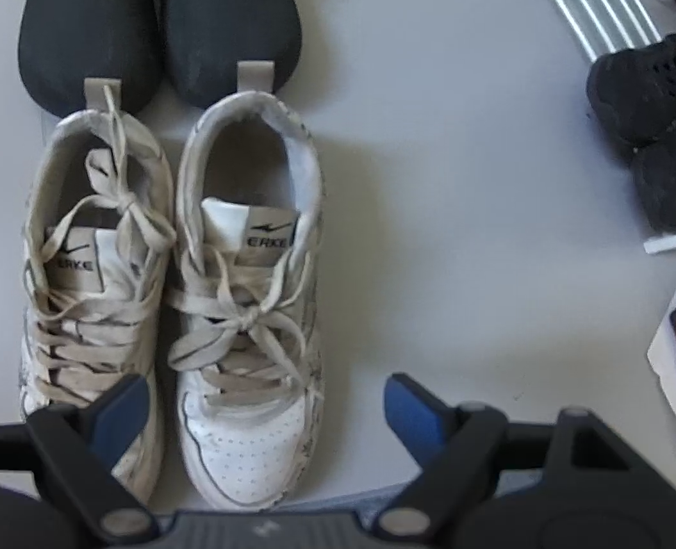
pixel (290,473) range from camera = 0.30 meters.
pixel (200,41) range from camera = 0.30 meters.
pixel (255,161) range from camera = 0.32 meters.
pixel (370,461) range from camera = 0.37 meters.
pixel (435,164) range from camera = 0.42 meters.
